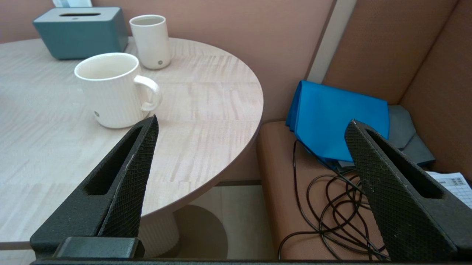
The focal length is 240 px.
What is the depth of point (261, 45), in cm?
75.6
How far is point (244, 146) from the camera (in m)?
0.357
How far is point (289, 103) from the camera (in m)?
0.922
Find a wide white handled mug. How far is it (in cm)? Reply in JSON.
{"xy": [111, 88], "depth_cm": 34.5}
